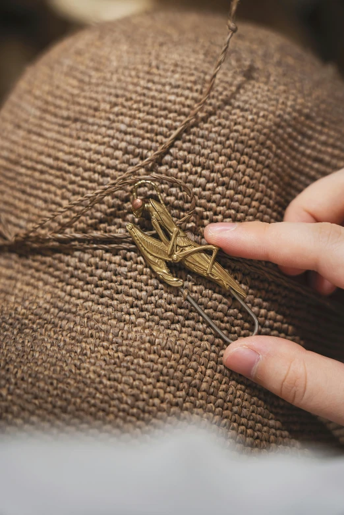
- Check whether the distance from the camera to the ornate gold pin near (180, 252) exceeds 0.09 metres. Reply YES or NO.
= YES
